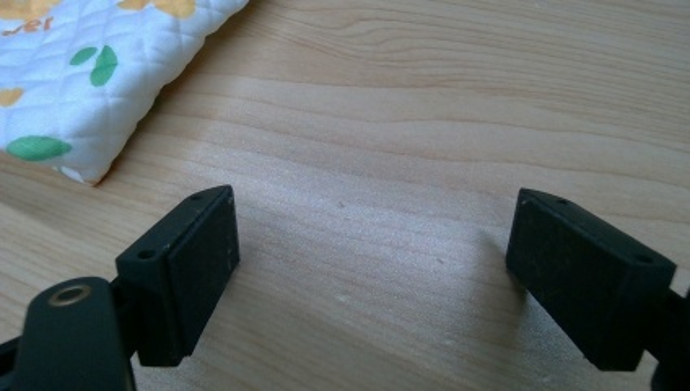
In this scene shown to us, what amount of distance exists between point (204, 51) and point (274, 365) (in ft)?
0.385

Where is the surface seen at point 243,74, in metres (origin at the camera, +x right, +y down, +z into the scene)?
(-0.038, -0.046, 0.133)

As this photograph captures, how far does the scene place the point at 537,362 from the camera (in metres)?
0.090

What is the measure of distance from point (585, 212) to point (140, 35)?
5.08 inches

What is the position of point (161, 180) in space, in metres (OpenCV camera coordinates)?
(-0.058, -0.005, 0.113)

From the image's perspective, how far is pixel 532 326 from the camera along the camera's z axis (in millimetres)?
94

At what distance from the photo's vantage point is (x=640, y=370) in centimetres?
8.3

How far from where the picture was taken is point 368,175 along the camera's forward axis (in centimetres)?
11.4

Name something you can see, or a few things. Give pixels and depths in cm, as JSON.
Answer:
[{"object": "quilted cloth", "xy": [98, 74], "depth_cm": 10.1}]

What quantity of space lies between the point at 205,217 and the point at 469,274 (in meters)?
0.072

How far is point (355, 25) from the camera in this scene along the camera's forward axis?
14.6 centimetres

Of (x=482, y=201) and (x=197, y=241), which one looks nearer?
(x=197, y=241)

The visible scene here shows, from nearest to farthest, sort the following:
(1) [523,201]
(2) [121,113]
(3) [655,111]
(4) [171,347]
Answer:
(4) [171,347] → (1) [523,201] → (2) [121,113] → (3) [655,111]

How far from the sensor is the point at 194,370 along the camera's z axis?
0.089 m

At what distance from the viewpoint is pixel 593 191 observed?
0.112m

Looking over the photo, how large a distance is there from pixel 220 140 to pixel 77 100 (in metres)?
0.040

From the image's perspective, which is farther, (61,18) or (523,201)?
(61,18)

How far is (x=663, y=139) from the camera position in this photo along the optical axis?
0.121 meters
